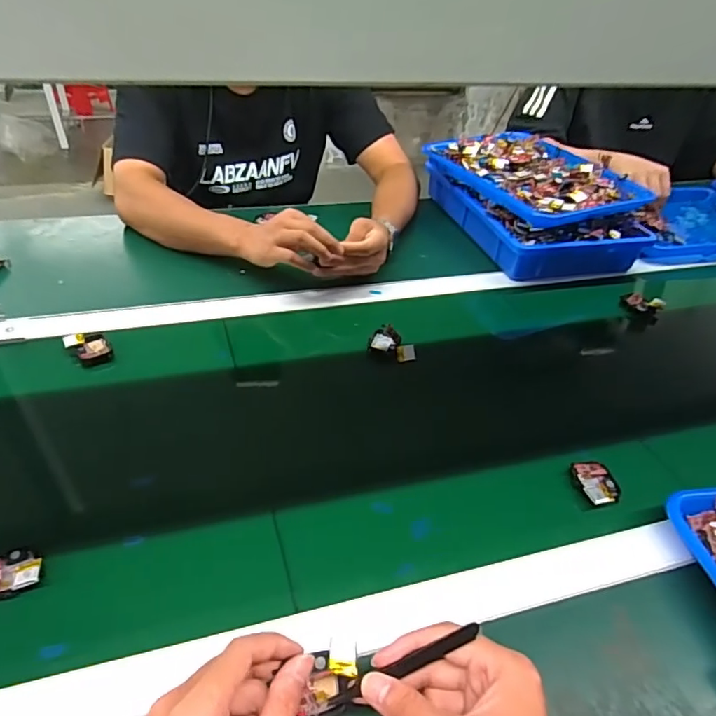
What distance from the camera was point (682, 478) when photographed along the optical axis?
32.30 inches

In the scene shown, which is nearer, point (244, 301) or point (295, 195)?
point (244, 301)

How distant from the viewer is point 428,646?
31.1cm

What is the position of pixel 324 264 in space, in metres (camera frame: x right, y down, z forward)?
(-0.047, -0.125, 0.687)

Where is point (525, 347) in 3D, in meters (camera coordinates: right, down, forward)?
(0.505, -0.030, 1.573)

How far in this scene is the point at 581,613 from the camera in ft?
1.30

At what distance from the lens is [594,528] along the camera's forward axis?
1.577 ft

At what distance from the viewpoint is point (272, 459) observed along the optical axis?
43.98 inches

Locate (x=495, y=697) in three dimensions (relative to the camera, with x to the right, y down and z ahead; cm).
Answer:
(7.8, 19.3, 28.1)

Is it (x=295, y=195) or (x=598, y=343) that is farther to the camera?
(x=598, y=343)

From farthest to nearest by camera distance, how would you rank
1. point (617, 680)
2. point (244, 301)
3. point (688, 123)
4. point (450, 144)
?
point (688, 123) > point (450, 144) > point (244, 301) > point (617, 680)

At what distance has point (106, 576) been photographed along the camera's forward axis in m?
0.40

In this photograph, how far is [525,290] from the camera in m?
0.81

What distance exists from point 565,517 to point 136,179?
734 millimetres

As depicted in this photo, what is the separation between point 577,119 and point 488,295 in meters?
0.59

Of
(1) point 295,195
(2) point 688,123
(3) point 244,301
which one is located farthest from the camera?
(2) point 688,123

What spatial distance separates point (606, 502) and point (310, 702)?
32.5 centimetres

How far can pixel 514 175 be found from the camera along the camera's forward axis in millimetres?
897

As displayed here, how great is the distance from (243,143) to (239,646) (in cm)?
88.5

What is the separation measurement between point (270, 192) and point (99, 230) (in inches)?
13.69

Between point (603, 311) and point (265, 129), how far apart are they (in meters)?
0.66

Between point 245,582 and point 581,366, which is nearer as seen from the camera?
point 245,582

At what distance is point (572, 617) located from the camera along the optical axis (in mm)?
392
